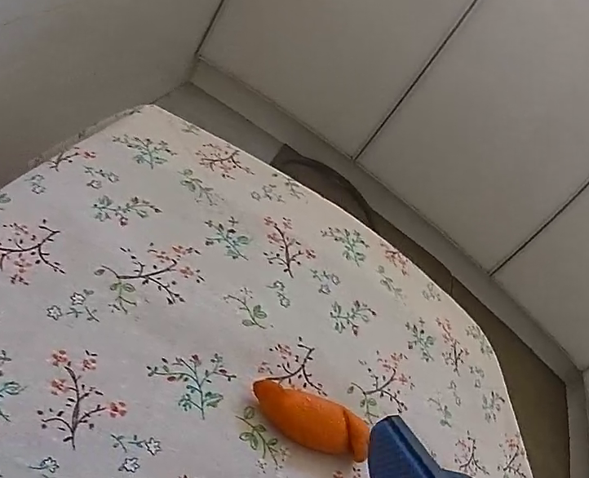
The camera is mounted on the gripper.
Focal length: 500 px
Input: what is distance between the spot at [268, 121] and the spot at [325, 154]
Answer in cm.
Output: 14.0
Input: distance from camera to the spot at [383, 101], in cm?
Output: 96.2
Input: Where along the depth axis is the spot at [36, 226], counting from the camera, in cm?
Output: 30.9
